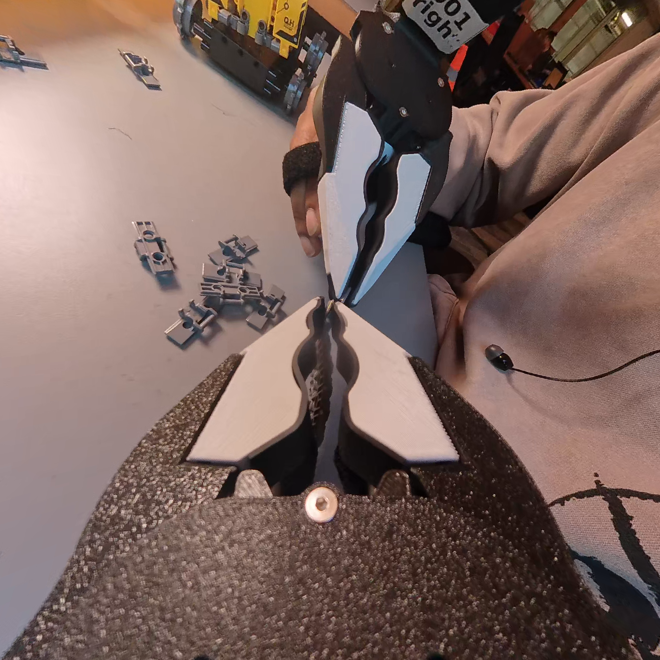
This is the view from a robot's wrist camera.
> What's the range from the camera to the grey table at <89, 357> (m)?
0.133 m
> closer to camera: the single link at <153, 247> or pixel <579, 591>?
pixel <579, 591>
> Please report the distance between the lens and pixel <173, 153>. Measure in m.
0.212 m
